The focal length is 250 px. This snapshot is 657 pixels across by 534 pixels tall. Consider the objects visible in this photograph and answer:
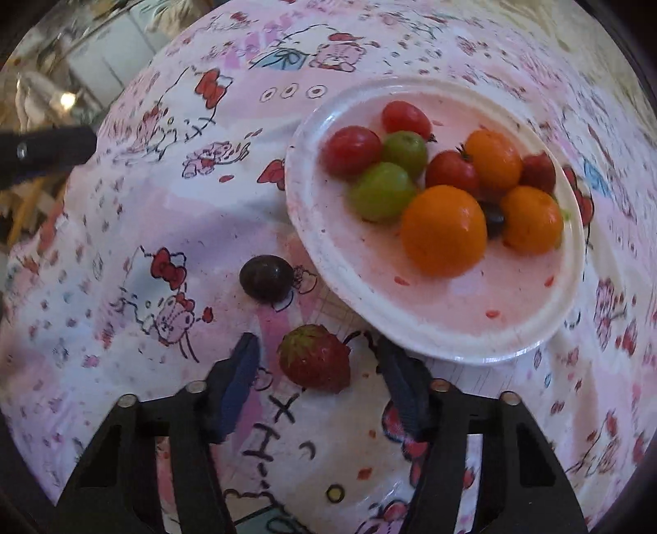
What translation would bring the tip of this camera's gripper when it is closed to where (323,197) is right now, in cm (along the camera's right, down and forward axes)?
(0.2, -7.6, 0.1)

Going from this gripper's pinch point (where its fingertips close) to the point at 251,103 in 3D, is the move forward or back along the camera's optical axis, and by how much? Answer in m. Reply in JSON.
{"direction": "forward", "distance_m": 0.038}

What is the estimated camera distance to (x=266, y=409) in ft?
0.351

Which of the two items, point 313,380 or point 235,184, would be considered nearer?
point 313,380

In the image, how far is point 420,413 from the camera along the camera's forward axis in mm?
66

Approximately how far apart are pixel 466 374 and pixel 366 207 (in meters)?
0.100

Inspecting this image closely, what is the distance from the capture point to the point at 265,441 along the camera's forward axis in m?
0.096

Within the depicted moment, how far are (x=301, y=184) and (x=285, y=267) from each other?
4.2 centimetres

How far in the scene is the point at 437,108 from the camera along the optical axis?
0.483 feet

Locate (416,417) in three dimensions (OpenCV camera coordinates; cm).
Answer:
(3.0, 4.4, 6.5)

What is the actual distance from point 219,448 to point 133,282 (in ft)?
0.349

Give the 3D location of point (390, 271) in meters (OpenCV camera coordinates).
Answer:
(0.036, -0.001, 0.124)

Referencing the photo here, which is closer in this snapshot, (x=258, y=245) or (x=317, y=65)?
(x=258, y=245)

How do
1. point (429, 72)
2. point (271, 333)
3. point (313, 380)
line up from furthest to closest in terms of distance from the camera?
point (429, 72) > point (271, 333) > point (313, 380)

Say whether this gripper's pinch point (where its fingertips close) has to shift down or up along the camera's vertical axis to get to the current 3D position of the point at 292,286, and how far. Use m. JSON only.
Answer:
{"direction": "up", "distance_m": 0.030}

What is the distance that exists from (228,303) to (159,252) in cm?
5.2

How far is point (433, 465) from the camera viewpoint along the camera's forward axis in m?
0.044

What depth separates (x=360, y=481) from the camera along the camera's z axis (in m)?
0.085

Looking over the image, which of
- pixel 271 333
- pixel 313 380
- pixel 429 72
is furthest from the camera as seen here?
pixel 429 72

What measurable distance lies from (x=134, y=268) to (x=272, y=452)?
0.422 ft

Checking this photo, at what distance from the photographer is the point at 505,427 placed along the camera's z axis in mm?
49

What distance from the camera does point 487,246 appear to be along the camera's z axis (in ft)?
0.414

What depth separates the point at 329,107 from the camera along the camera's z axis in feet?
0.451

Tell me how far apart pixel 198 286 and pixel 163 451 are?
96mm

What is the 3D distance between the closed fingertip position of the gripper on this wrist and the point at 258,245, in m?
0.061

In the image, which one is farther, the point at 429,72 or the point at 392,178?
the point at 429,72

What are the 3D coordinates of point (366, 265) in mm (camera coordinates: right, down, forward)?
(23, -4, 122)
